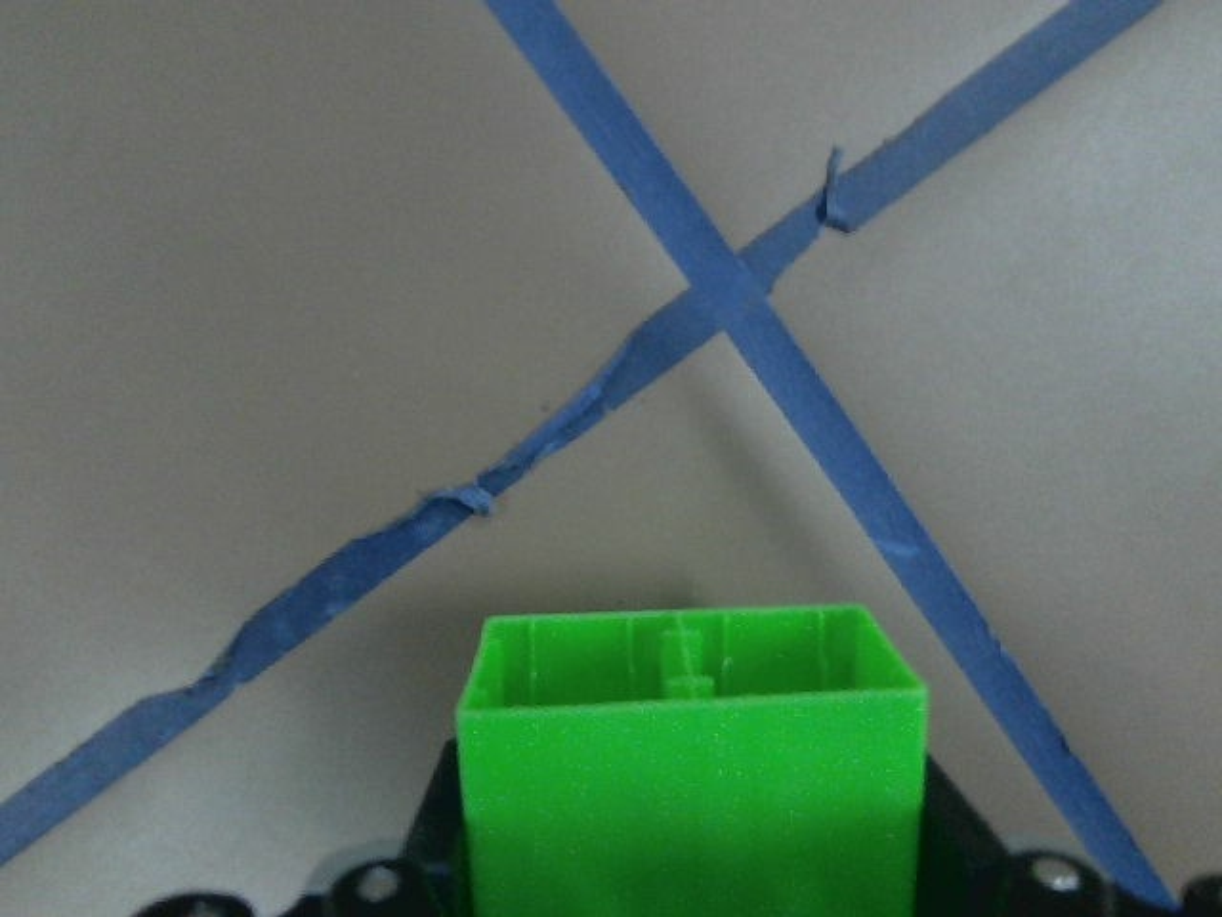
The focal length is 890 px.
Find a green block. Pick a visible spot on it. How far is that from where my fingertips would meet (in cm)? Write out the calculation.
Where the fingertips would meet: at (680, 778), depth ≈ 16.0 cm
Green block: at (663, 763), depth ≈ 11.7 cm
Forward = object depth - fingertip depth = 11.7 - 16.0 = -4.3 cm
Right of the fingertips ≈ -0.5 cm
Down from the fingertips ≈ -1.8 cm
Total distance = √(forward² + right² + down²) = √((-4.3)² + (-0.5)² + (-1.8)²) = 4.7 cm
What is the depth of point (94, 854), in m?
0.179
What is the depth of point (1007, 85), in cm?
16.1
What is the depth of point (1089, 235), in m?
0.166
